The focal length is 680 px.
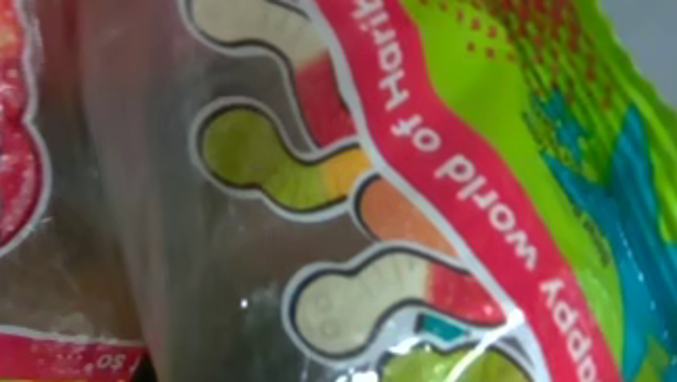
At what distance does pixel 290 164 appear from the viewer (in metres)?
0.093

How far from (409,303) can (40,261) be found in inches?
2.53

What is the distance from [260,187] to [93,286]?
0.043 meters

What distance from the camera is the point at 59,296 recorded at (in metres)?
0.114

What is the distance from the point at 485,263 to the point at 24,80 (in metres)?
0.078

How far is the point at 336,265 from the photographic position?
0.286ft

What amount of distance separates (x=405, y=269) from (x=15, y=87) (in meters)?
0.070

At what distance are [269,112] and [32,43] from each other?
0.150ft

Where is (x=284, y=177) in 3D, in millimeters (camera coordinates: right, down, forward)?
(-8, -2, 92)

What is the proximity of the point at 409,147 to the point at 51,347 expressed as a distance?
7.1 cm

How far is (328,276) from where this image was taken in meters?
0.086

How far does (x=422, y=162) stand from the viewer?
9.7 centimetres

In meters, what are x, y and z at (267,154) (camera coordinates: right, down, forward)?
(-0.010, -0.005, 0.092)

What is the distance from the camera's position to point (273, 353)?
0.269 feet

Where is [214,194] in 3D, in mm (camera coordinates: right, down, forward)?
(-17, 0, 90)

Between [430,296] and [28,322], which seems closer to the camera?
[430,296]

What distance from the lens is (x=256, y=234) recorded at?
0.289 feet

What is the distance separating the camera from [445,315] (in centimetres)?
8.8

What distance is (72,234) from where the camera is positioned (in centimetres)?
11.1
